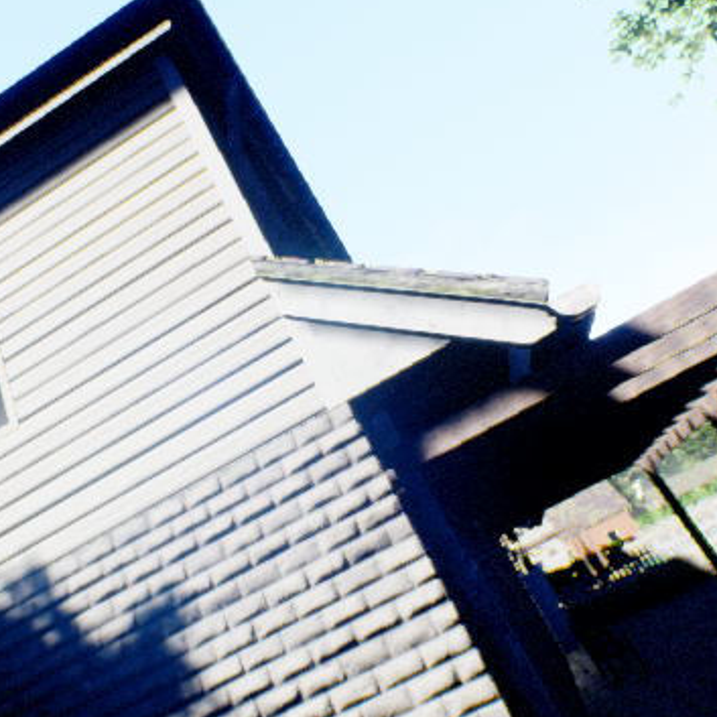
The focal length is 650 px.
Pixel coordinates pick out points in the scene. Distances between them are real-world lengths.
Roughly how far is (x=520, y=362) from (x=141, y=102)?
343 cm

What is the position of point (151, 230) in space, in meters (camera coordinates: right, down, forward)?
(-1.49, -0.93, 4.47)

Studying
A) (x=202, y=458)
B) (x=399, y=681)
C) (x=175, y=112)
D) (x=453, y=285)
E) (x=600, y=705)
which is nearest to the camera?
(x=399, y=681)

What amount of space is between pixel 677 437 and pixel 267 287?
7840 mm

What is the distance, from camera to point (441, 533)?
399 cm

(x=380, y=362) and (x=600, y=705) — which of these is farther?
(x=600, y=705)

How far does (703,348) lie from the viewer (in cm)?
525

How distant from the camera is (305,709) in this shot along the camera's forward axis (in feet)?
11.1

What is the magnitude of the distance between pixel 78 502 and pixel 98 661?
0.93 m

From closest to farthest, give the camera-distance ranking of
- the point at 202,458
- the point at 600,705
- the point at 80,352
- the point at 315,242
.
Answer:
the point at 202,458 < the point at 80,352 < the point at 315,242 < the point at 600,705

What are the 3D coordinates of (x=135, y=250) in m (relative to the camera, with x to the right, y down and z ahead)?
(-1.61, -0.78, 4.45)

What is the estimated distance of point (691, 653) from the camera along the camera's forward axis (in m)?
12.2

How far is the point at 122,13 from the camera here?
4556 mm

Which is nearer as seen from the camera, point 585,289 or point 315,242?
point 585,289

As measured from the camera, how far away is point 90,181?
4.74 metres

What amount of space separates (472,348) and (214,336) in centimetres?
161

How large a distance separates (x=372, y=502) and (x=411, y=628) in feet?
2.10

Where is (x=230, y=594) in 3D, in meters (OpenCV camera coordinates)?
(-0.73, 1.30, 3.62)

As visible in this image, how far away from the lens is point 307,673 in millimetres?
3417

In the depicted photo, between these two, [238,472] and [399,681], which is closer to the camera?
[399,681]

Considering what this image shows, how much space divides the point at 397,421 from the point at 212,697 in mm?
2092

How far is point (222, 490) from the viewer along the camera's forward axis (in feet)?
12.5

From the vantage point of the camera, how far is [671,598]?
19789 mm
